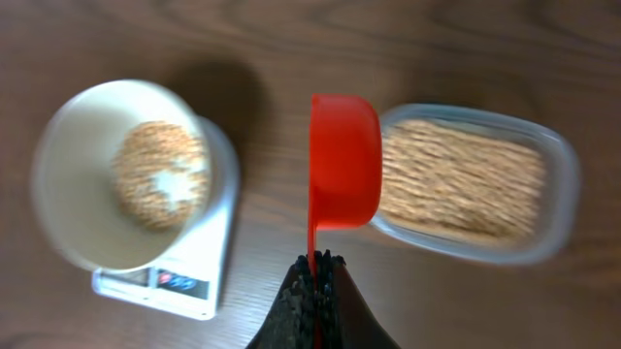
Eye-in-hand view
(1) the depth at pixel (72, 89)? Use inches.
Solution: approx. 15.9 in
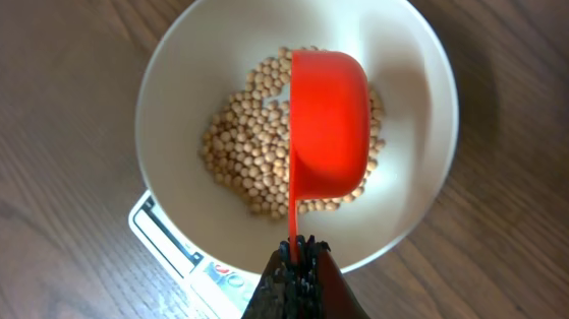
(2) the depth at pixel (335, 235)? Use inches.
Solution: approx. 8.1 in
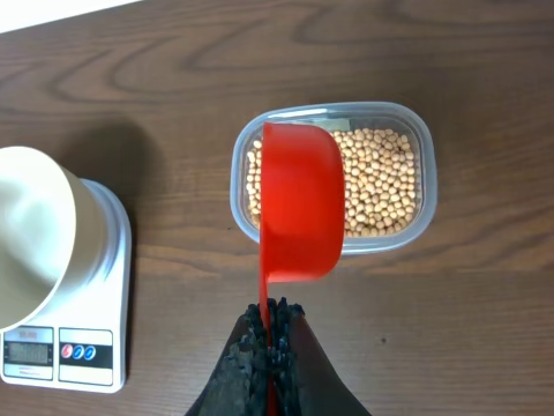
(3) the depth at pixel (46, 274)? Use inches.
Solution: approx. 14.9 in
